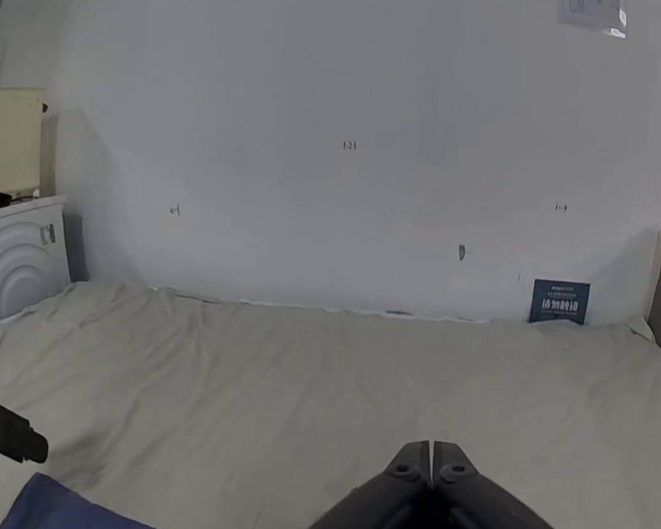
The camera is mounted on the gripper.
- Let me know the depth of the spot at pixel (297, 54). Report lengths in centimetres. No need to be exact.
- 98 centimetres
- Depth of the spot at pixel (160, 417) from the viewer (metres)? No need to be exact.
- 0.53 metres
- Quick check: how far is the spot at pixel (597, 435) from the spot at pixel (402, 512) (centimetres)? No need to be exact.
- 53 centimetres
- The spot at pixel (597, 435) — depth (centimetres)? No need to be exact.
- 39 centimetres
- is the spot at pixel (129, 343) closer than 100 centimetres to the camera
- Yes
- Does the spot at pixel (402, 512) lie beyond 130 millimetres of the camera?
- No
